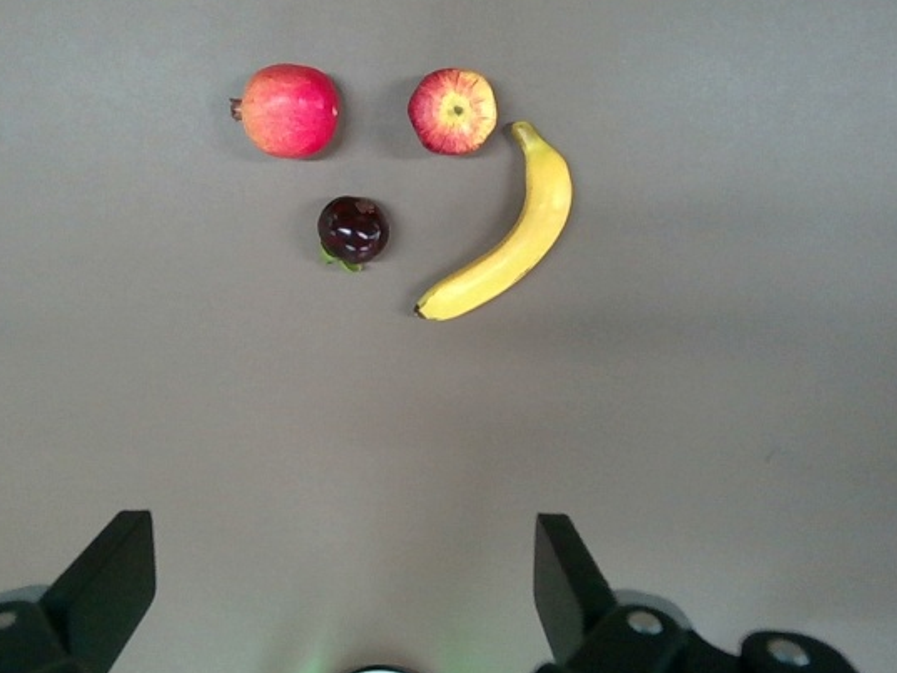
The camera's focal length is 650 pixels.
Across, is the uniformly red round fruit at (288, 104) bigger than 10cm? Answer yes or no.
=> No.
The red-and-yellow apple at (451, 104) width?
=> ~6.9cm.
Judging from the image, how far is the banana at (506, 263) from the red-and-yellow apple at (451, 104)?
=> ~14.3cm.
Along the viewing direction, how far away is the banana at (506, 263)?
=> ~56.0cm.
